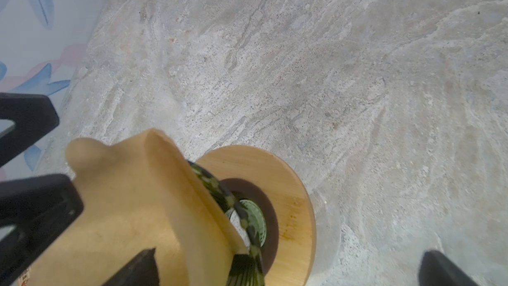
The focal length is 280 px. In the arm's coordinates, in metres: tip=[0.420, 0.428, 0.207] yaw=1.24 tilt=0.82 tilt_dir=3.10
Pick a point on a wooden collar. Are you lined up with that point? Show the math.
Wooden collar: pixel (291, 203)
Where the gripper would land if it went straight down: (344, 222)
Gap right in the picture ≈ -0.017 m
Gap up in the picture ≈ 0.019 m
Picture right, in the arm's axes = (cos(yaw), sin(yaw)) = (cos(1.24), sin(1.24)) = (0.325, 0.946)
Picture up, in the arm's axes = (-sin(yaw), cos(yaw)) = (-0.946, 0.325)
Move = gap right × picture right + gap up × picture up = -0.017 × (0.325, 0.946) + 0.019 × (-0.946, 0.325) = (-0.023, -0.010) m
Goal = tip + move = (0.420, 0.428) + (-0.023, -0.010) = (0.397, 0.418) m
Length of the move = √((-0.023)² + (-0.010)²) = 0.025 m
Lined up (within 0.02 m)? 0.025 ≥ 0.02, so no
